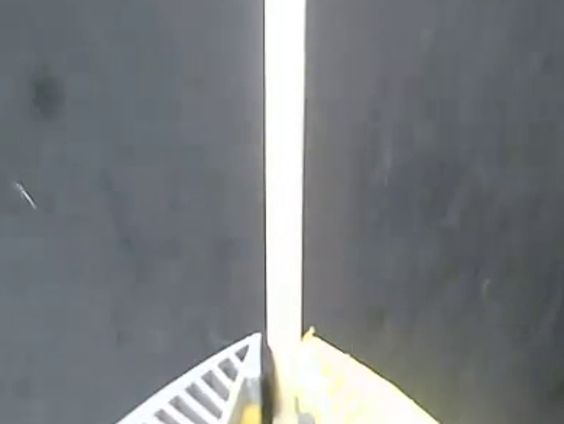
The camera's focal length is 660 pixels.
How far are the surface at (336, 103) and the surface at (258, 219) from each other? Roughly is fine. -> From the surface at (336, 103) to the surface at (258, 219) it is 68 millimetres.
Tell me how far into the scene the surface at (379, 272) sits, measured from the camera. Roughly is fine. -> The distance between the lens and the surface at (379, 272) is 304 millimetres.
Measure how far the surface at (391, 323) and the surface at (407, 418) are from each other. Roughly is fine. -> The distance of the surface at (391, 323) from the surface at (407, 418) is about 193 millimetres.
